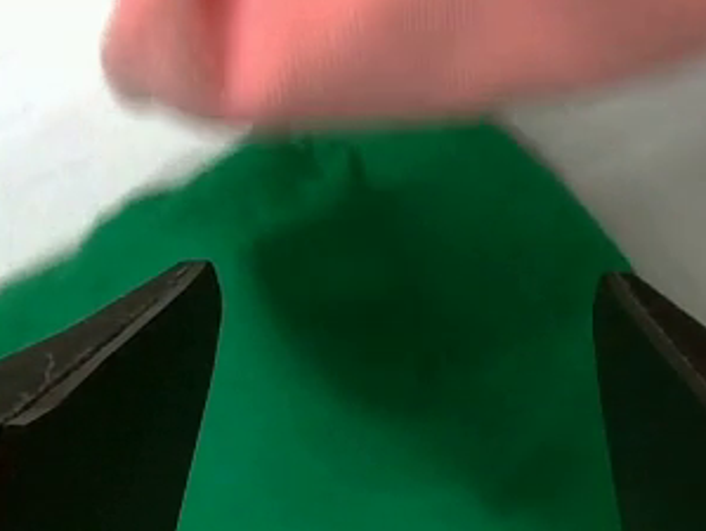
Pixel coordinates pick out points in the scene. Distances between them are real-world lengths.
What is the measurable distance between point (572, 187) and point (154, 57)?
9.7cm

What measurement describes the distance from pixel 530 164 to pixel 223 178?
59 millimetres

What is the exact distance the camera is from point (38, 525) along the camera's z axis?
3.62 inches

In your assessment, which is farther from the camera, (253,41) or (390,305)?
(390,305)

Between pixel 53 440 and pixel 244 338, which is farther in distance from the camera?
pixel 244 338

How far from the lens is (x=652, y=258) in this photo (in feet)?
0.550

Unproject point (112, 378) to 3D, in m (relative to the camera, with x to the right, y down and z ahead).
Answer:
(-0.027, 0.013, 0.109)

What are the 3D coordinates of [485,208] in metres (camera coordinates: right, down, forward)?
(0.025, -0.011, 0.170)

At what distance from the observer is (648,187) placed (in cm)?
16.4

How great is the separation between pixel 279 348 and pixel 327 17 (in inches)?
4.34

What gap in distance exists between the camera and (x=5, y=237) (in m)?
0.201

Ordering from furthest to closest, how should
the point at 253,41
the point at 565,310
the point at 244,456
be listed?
the point at 244,456 > the point at 565,310 > the point at 253,41

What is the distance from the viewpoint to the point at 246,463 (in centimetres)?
20.1

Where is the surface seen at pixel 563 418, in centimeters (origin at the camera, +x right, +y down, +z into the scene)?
(4.1, 3.0, 18.0)

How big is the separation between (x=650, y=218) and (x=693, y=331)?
0.056m

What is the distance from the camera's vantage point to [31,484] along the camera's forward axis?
90 millimetres

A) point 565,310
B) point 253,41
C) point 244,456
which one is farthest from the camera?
point 244,456

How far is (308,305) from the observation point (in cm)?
18.5

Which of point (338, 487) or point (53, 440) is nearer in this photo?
point (53, 440)

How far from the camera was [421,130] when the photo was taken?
6.55 inches

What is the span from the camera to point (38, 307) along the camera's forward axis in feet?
0.665

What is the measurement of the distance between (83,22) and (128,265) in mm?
49

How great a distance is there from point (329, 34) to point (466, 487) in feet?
0.409
